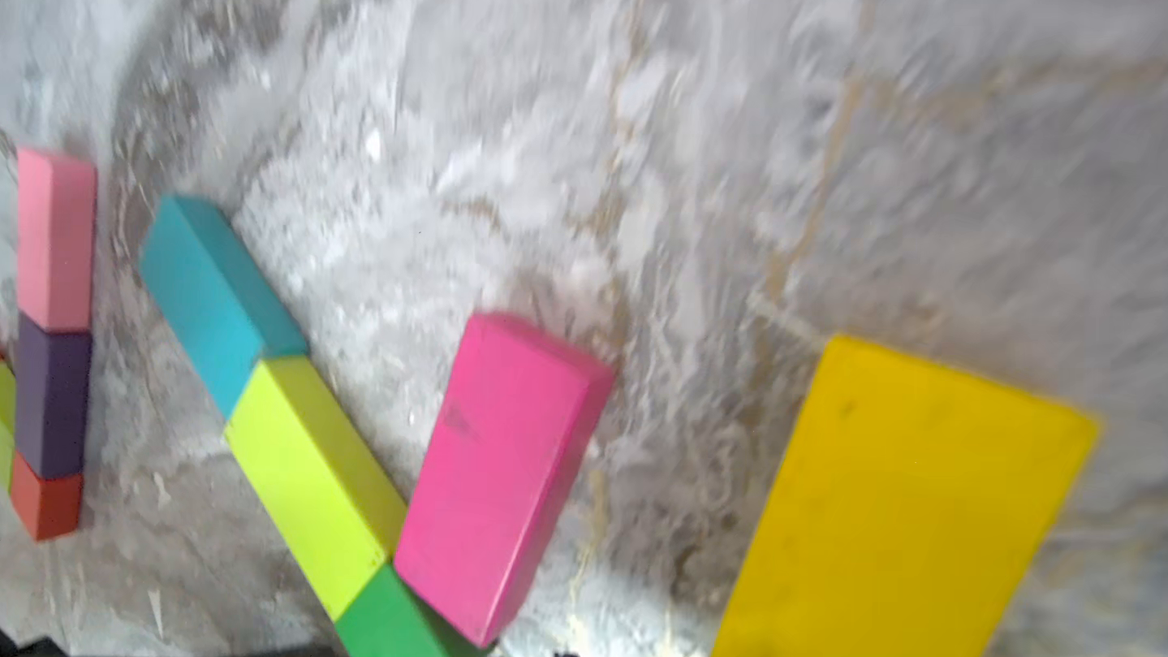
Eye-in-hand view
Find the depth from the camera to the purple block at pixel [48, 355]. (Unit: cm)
About 21.4 cm

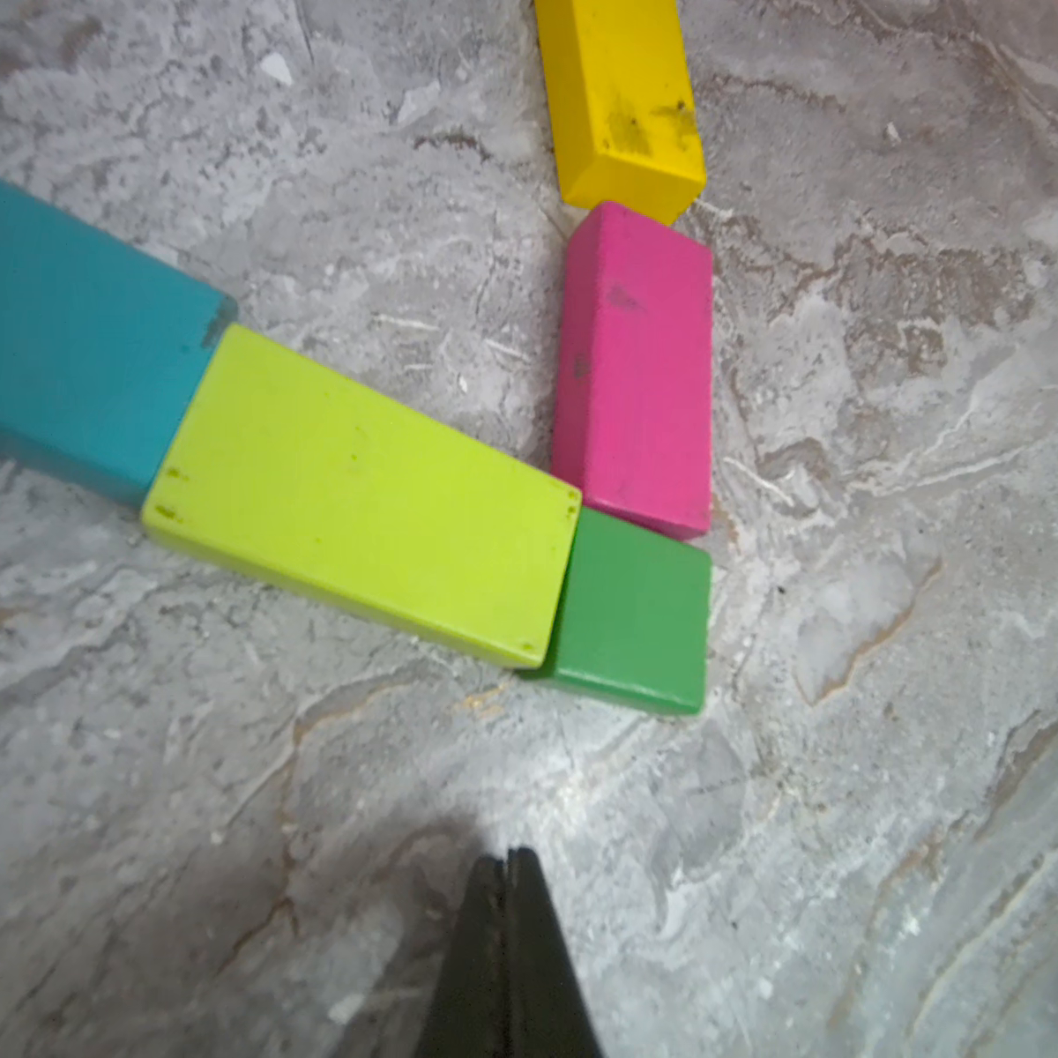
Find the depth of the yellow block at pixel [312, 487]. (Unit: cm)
About 8.3 cm

